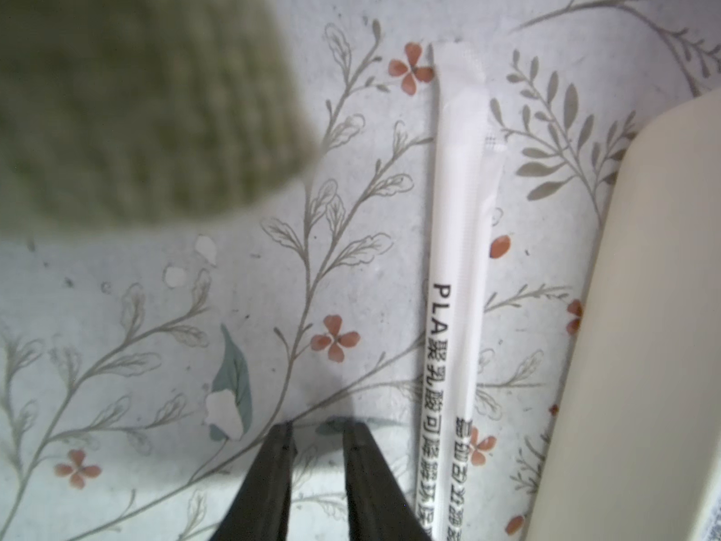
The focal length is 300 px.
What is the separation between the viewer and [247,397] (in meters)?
0.086

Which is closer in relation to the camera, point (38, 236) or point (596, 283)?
point (38, 236)

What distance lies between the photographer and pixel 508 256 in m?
0.097

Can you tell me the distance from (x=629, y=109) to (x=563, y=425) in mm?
92

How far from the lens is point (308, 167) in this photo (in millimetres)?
80

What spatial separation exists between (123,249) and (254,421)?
0.191 ft

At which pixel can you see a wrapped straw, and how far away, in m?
[453, 262], 0.093 m

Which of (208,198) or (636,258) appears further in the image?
(636,258)

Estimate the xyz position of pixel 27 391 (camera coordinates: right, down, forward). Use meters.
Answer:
(-0.093, 0.032, 0.074)

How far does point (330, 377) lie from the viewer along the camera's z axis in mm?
91

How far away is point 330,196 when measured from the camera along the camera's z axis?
82mm

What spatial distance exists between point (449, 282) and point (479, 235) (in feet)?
0.052

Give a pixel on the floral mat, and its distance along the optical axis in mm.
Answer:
(139, 308), 76 mm

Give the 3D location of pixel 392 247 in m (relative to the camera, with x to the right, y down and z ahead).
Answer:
(0.008, -0.006, 0.090)

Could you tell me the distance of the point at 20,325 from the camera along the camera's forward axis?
7.1 centimetres

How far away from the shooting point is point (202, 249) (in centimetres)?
7.7

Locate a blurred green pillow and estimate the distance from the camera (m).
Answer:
[101, 107], 0.066 m

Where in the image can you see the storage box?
[674,304]

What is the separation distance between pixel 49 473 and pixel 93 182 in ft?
0.266

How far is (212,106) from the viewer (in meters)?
0.072
